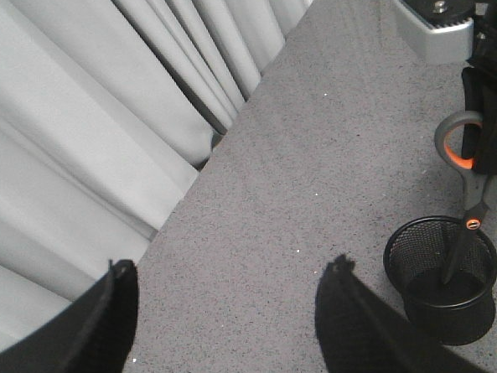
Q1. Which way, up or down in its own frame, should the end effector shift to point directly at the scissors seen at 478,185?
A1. Down.

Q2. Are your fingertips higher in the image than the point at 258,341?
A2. Yes.

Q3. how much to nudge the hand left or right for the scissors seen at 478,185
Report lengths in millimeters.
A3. Right 178 millimeters.

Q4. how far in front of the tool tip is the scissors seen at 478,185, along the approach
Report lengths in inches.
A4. 6.8 inches.

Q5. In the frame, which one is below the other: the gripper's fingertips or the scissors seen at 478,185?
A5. The gripper's fingertips.

